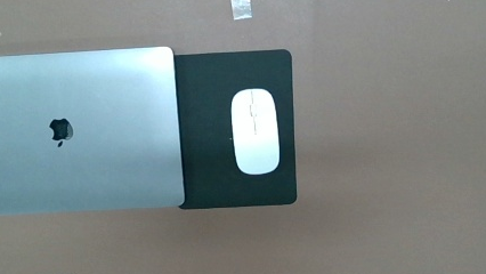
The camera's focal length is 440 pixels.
Accounting for perspective, the smaller of the white mouse and the silver laptop is the white mouse.
From the camera's view, relative to the silver laptop, the white mouse is on the right.
